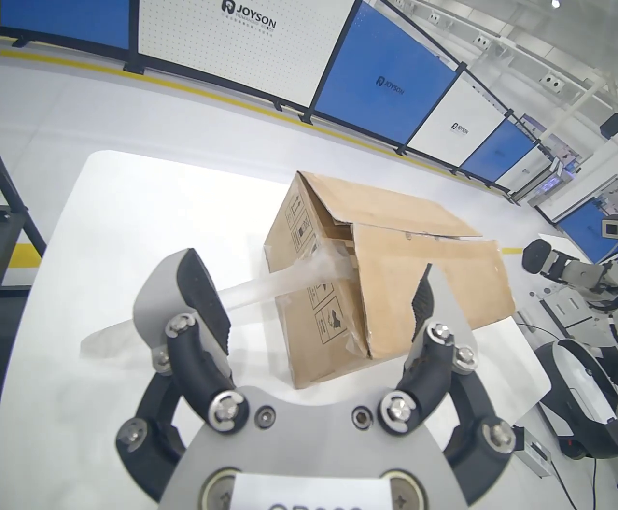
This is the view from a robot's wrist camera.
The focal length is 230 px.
The range from the camera to the spot at (487, 90) is 2527mm.
The spot at (136, 73) has a depth from the camera of 1566mm.
The camera is separated from the spot at (104, 306) by 258mm.
As the crow flies, the spot at (487, 90) to the spot at (137, 379) is 3797mm.
Of the spot at (137, 379) and the spot at (424, 161), the one in front from the camera's view is the spot at (137, 379).
Of the spot at (96, 149) and the spot at (421, 212), the lower depth value goes to the spot at (421, 212).
In the real scene, the spot at (424, 161) and the spot at (421, 212) are separated by 3456mm, point to point.
